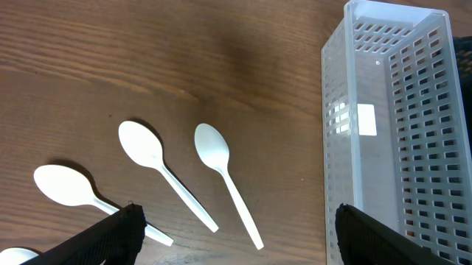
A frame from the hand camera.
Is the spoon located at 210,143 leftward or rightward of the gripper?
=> left
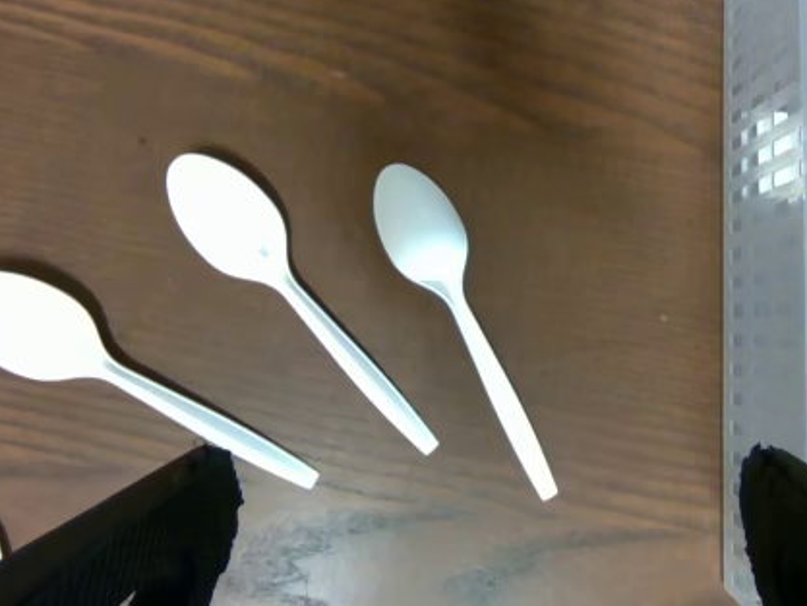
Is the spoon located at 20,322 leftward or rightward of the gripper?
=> left
